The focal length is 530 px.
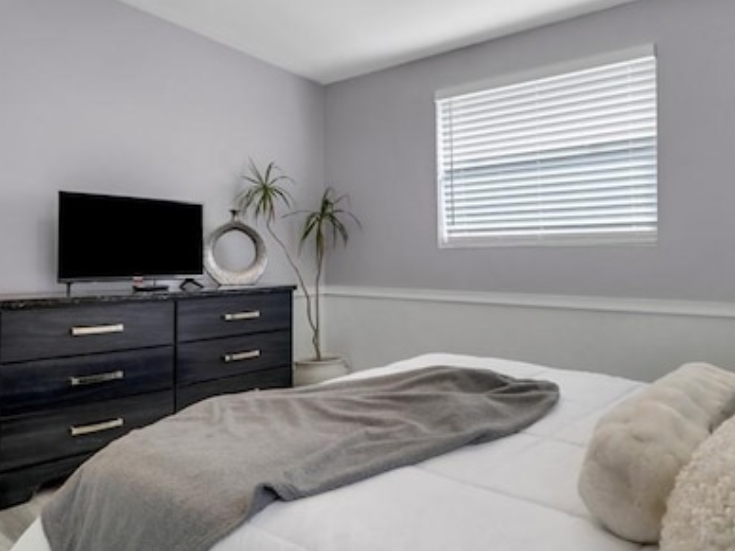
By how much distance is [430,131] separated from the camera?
3.72 meters

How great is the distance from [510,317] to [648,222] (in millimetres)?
1016

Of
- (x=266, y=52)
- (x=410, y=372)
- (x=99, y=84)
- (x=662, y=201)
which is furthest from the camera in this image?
(x=266, y=52)

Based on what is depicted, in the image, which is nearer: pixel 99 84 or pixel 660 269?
pixel 660 269

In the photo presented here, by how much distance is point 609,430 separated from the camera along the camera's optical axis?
932 millimetres

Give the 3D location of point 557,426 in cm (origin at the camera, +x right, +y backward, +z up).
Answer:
(55, -145, -44)

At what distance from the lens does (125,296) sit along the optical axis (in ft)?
9.48

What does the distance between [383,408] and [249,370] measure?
6.45 ft

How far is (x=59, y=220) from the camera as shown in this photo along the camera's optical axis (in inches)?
116

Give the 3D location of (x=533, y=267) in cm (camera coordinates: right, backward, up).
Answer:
(105, -321, 5)

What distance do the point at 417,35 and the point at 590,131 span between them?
4.20 ft

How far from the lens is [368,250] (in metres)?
4.16

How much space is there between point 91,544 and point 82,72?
2.76 meters

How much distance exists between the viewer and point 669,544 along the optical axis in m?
0.69

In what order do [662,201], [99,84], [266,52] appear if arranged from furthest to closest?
[266,52]
[99,84]
[662,201]

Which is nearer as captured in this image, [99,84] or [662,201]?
[662,201]

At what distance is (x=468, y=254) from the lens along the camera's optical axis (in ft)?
11.6

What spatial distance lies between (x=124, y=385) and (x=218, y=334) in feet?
1.85

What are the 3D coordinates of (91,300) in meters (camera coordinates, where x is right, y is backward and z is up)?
(-1.29, -2.76, -0.12)

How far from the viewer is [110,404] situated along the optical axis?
2.84m

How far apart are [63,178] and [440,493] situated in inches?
114

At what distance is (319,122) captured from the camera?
4.44 metres
